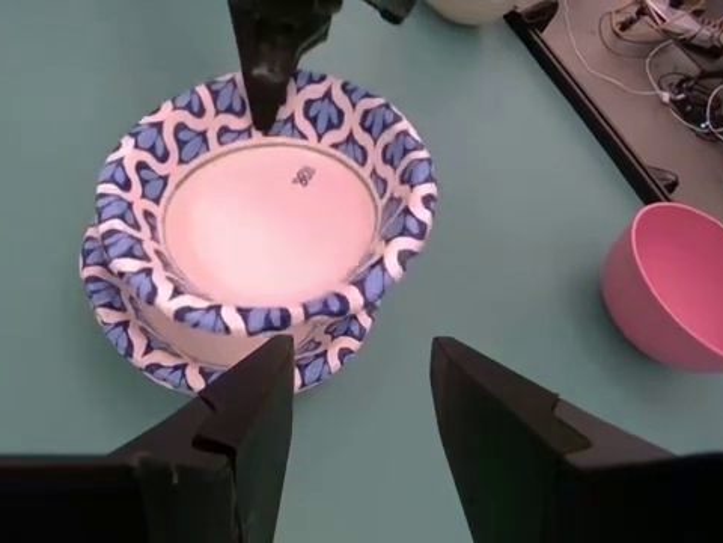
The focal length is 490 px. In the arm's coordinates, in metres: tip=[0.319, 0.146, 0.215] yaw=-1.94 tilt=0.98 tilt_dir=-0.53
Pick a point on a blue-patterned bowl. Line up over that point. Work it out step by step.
Blue-patterned bowl: at (181, 352)
Spot straight below the gripper: (254, 509)
Error right in the image ≈ -0.050 m
Error up in the image ≈ 0.072 m
Image right, in the arm's axes = (cos(yaw), sin(yaw)) = (cos(-1.94), sin(-1.94)) = (-0.361, -0.933)
Image up, in the arm's axes = (-sin(yaw), cos(yaw)) = (0.933, -0.361)
Move = error right × image right + error up × image up = -0.050 × (-0.361, -0.933) + 0.072 × (0.933, -0.361) = (0.085, 0.021) m
New position = tip + move = (0.319, 0.146) + (0.085, 0.021) = (0.404, 0.167) m
Length of the move = √(0.085² + 0.021²) = 0.088 m
Lined up already (within 0.02 m)? 0.088 ≥ 0.02, so no
